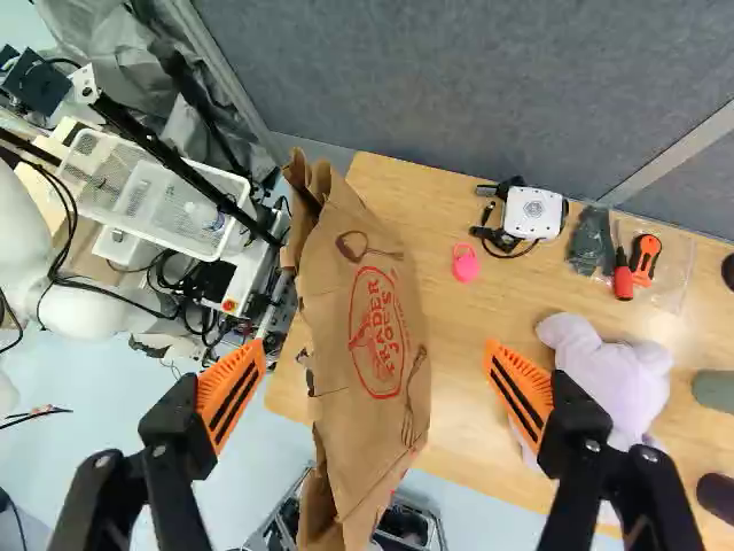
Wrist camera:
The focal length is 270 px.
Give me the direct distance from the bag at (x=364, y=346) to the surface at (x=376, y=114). About 49.2cm
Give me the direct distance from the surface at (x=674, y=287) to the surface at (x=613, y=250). About 14.3cm
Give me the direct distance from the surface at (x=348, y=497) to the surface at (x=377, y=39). About 60.4cm
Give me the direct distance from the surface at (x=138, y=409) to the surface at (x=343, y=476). About 155.0cm
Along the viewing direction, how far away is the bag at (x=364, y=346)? About 35.1cm
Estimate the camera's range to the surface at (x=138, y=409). About 126.7cm
